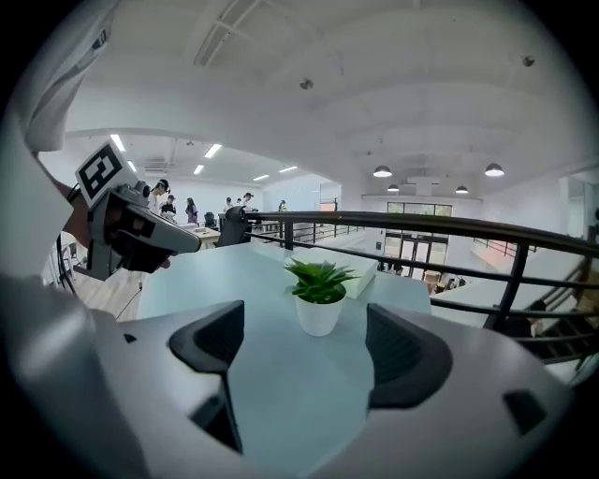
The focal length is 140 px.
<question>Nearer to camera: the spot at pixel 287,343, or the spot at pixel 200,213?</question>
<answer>the spot at pixel 287,343</answer>
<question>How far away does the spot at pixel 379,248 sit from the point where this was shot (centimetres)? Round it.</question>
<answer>about 759 cm</answer>
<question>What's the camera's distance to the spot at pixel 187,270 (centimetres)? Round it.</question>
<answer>about 54 cm</answer>
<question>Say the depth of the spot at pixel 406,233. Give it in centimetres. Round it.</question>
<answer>about 678 cm</answer>
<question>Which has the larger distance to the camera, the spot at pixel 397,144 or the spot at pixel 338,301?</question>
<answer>the spot at pixel 397,144</answer>
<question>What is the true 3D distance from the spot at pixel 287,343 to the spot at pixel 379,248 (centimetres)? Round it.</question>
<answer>about 860 cm</answer>
